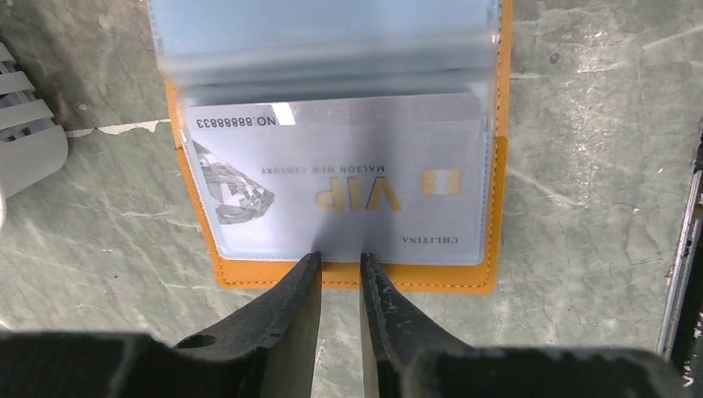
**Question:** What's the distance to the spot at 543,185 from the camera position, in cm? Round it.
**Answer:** About 13 centimeters from the camera.

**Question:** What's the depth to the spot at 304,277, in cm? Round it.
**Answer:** Roughly 12 centimeters from the viewpoint.

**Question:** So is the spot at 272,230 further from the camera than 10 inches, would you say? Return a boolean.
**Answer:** False

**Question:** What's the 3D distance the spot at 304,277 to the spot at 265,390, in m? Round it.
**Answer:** I'd say 0.05 meters.

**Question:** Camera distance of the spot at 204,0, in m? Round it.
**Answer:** The spot at 204,0 sits about 0.12 meters away.

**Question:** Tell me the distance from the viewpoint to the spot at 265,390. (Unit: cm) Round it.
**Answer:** I'd estimate 6 centimeters.

